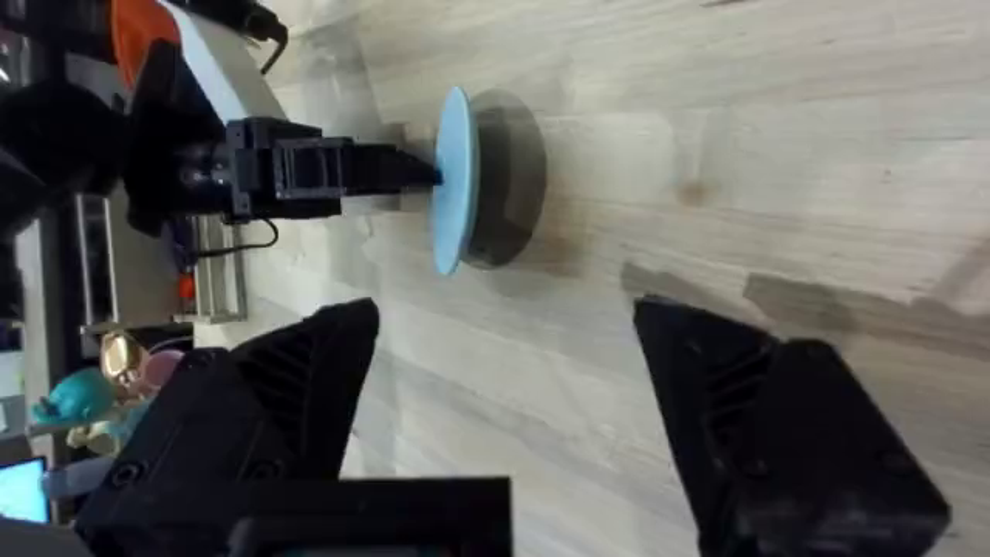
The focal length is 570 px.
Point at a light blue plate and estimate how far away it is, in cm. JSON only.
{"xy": [449, 234], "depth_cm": 35.8}
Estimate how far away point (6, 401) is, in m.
2.601
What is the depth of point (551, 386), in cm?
34.1
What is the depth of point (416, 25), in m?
0.414
